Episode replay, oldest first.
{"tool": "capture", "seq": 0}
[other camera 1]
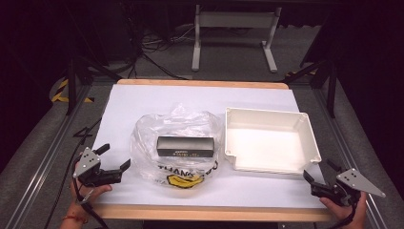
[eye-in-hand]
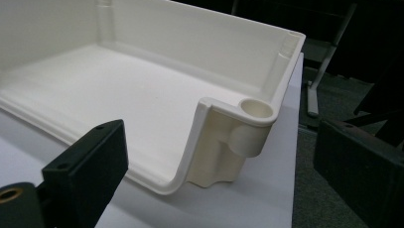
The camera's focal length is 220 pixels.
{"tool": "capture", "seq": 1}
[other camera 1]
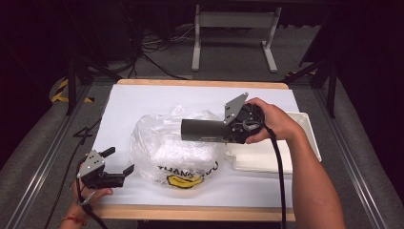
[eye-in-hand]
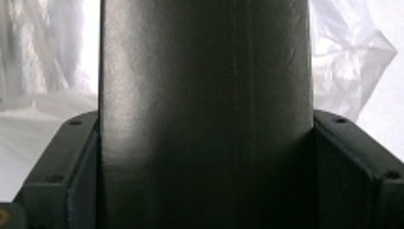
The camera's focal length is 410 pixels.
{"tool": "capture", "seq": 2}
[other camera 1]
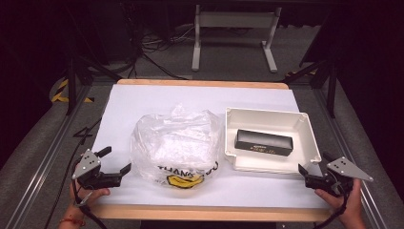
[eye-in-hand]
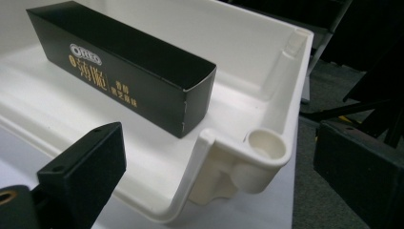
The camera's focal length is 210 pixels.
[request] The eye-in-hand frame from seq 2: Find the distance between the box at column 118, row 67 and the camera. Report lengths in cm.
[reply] 16.8 centimeters.
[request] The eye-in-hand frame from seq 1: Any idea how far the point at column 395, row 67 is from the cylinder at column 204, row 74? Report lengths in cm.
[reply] 28.1 centimeters.
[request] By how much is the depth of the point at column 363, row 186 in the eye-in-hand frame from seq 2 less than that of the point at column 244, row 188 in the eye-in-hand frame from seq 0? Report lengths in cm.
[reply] 9.7 centimeters.
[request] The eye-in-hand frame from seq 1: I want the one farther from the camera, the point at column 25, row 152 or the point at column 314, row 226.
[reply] The point at column 25, row 152.
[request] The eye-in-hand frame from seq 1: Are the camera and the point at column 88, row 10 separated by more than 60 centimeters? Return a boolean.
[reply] False
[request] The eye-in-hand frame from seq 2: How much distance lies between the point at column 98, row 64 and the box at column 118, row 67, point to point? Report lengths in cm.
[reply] 2.7 centimeters.
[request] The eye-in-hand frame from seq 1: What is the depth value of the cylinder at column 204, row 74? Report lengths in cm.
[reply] 9.0 centimeters.
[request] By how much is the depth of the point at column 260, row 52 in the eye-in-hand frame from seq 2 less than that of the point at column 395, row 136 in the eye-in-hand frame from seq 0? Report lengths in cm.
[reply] 89.9 centimeters.
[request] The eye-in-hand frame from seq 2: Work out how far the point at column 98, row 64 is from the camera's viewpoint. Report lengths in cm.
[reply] 18.2 centimeters.
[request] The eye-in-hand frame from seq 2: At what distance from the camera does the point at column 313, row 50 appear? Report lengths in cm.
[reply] 176.1 centimeters.
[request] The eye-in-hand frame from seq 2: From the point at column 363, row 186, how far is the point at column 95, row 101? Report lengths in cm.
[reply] 20.8 centimeters.
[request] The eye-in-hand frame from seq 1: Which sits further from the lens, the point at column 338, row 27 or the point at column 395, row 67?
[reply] The point at column 395, row 67.
